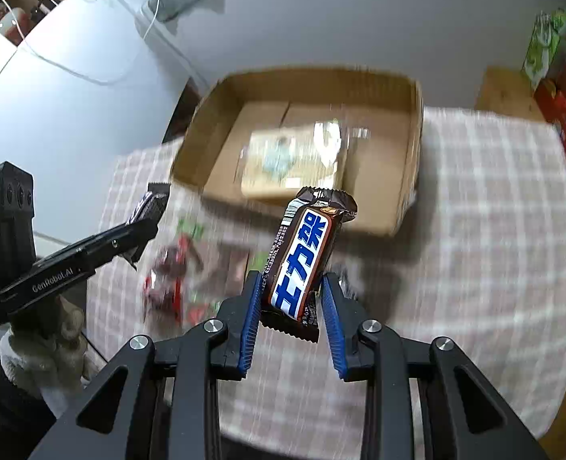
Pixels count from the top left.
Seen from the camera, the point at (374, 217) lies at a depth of 229 mm.
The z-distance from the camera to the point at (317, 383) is 209 mm.
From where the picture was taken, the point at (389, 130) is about 242 mm away.
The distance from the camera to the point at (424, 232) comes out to 212 mm.
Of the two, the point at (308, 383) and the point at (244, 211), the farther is the point at (244, 211).
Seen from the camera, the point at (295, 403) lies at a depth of 210 mm.
